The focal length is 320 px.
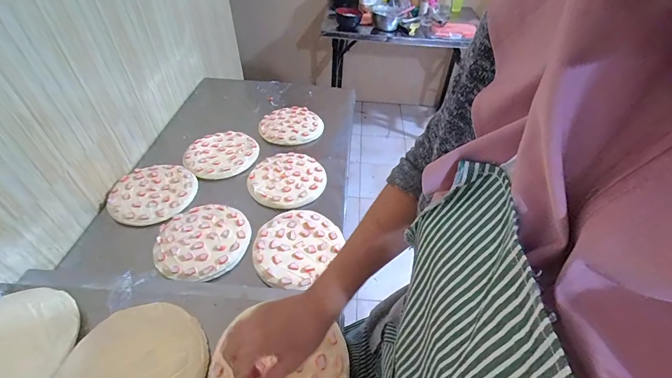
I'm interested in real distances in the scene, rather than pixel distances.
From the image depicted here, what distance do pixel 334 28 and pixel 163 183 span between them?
1284 millimetres

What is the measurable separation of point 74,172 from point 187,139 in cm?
34.7

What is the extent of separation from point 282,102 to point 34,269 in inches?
31.93

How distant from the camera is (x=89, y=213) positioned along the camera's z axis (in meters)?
0.738

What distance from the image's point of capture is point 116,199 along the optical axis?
0.757 meters

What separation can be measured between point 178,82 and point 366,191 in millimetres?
1095

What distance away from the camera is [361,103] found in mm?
2369

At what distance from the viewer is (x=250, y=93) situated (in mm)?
1173

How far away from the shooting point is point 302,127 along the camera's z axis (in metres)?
1.006

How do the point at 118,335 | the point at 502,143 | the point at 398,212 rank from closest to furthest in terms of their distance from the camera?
the point at 502,143
the point at 398,212
the point at 118,335

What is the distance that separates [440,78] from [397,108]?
378 mm

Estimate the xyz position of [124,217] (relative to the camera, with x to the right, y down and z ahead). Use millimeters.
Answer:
(-488, 67, 732)

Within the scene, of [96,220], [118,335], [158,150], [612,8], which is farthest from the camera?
[158,150]

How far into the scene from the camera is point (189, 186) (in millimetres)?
814

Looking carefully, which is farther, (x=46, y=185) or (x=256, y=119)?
(x=256, y=119)

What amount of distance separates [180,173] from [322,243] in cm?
43.6

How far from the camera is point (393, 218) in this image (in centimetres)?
40.0

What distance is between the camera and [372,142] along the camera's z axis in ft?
7.219

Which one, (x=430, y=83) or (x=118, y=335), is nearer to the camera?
(x=118, y=335)

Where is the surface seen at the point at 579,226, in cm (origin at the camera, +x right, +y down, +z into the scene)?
(11.2, 1.7, 14.6)

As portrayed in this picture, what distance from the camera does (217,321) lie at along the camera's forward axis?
0.512m

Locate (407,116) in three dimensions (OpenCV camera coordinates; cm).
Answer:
(55.7, -56.4, 247.3)

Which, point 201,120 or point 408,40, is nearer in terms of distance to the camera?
point 201,120
